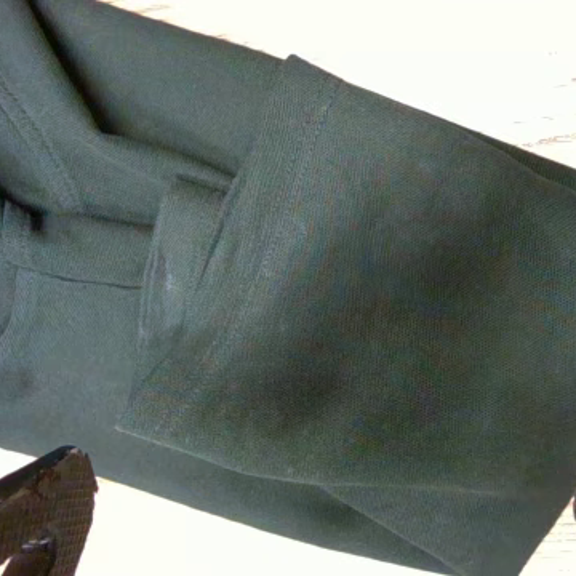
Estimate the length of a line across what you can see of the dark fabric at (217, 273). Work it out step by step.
True size ≈ 19.5 cm
Opposite edges: (161, 495), (272, 57)
Apparent size = √((272 - 161)² + (495 - 57)²) = 452 px
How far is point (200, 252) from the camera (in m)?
0.19
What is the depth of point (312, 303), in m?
0.19
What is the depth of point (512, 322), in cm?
18.8
